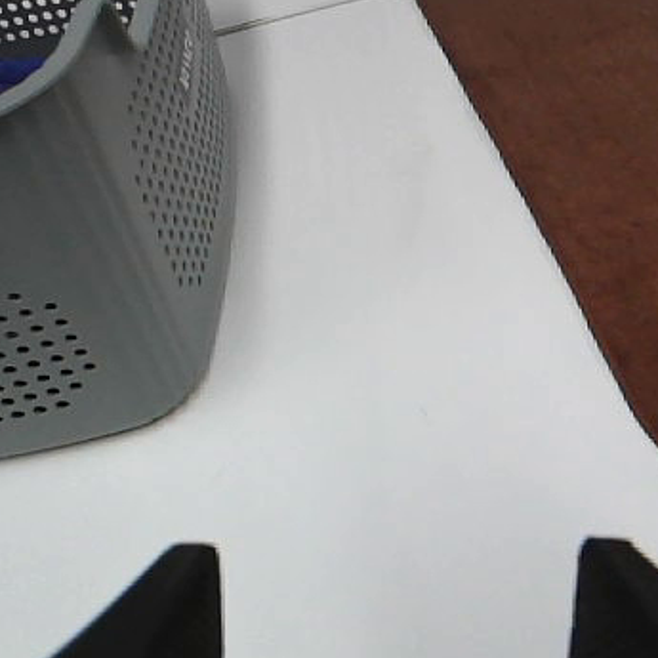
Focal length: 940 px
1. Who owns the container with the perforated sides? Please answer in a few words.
The photo cannot show that.
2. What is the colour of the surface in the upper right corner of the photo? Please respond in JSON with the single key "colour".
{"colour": "brown"}
3. Compute the distance along the gripper's forward axis from the finger tips to the basket located at (x=16, y=306). (Unit: inches)
~10.3 in
4. For alignment with the basket located at (x=16, y=306), what lateral step should the arm take? (Unit: inches)
5.8 in to the left
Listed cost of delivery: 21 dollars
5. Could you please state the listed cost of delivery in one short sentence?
The listed cost of delivery is 21 dollars.
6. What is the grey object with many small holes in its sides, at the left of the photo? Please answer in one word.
Basket
